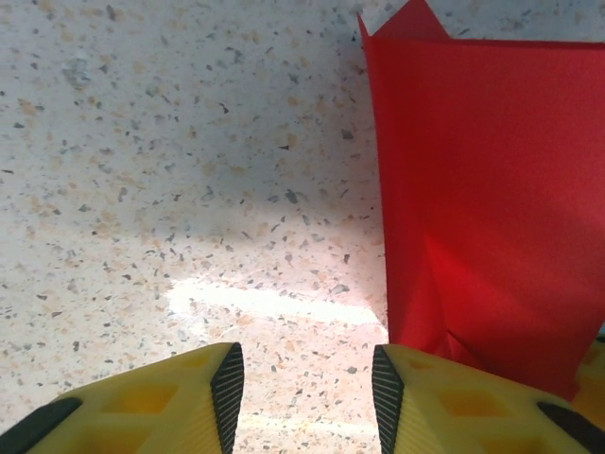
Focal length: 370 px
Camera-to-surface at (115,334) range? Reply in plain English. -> Looks like 134 millimeters.
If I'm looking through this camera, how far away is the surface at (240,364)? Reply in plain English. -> 92 millimeters or so.
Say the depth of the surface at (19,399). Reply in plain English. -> Roughly 141 millimeters.
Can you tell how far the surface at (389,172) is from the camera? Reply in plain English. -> Close to 110 millimeters.
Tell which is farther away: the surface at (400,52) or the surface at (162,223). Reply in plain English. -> The surface at (162,223), I'd say.
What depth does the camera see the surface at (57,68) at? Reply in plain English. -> Its depth is about 106 millimeters.
